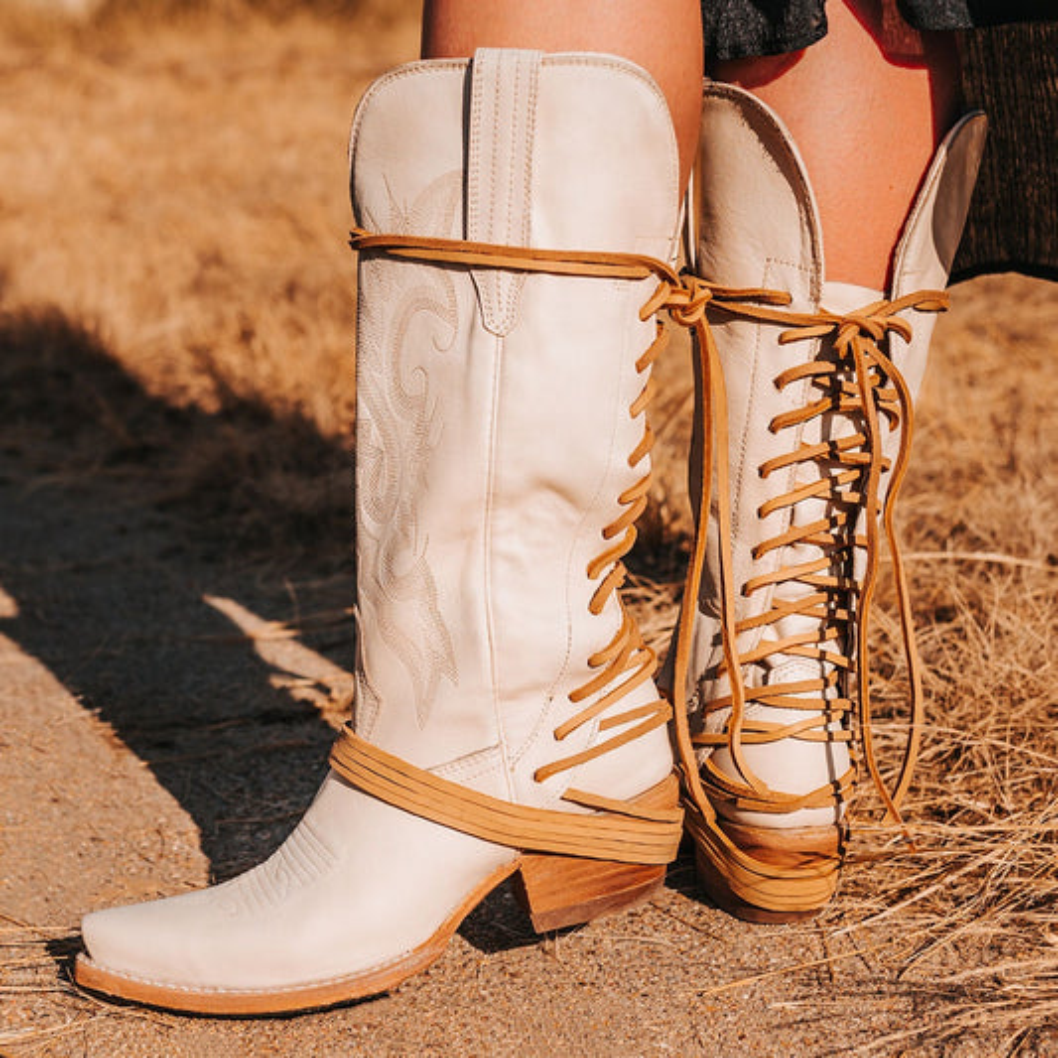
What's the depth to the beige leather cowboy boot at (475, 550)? 963 mm
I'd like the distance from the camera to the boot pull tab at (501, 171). 921 mm
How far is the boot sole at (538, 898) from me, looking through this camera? 986 mm
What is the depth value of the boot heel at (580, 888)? 996 mm
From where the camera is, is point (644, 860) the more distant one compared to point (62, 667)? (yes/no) no
